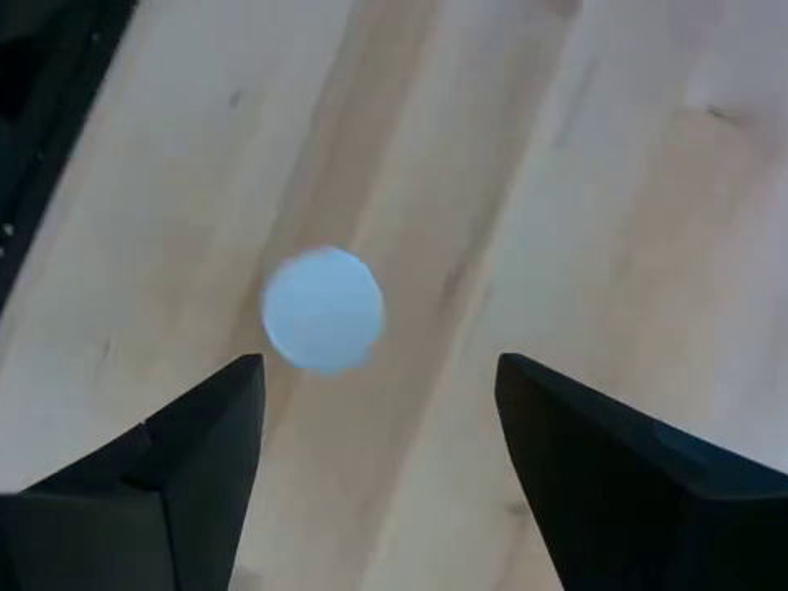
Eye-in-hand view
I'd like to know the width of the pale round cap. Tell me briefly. Approximately 1.0 inches.
